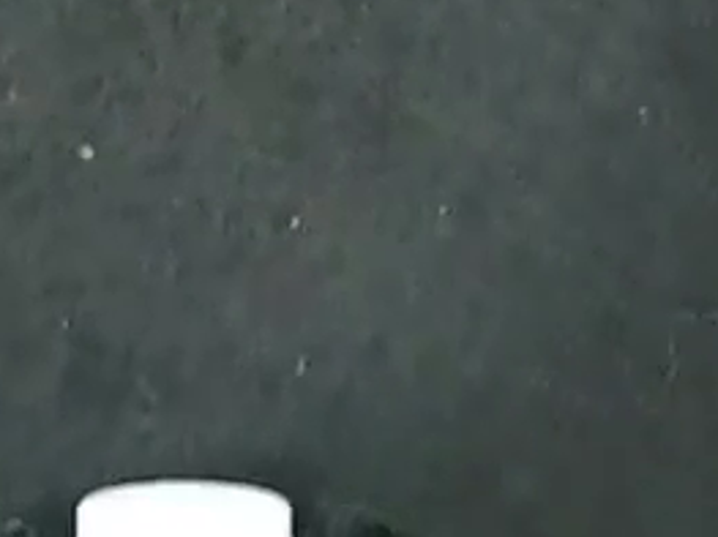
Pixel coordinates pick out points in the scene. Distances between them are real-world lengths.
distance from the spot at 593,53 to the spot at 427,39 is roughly 17 mm
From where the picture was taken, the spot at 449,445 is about 132 mm away.
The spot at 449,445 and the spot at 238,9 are 49 mm apart.
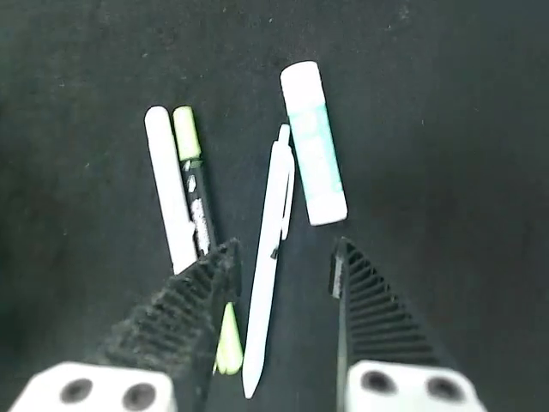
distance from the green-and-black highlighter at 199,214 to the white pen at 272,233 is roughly 41 mm
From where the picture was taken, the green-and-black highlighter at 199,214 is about 210 mm away.
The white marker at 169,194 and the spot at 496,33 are 208 mm apart.
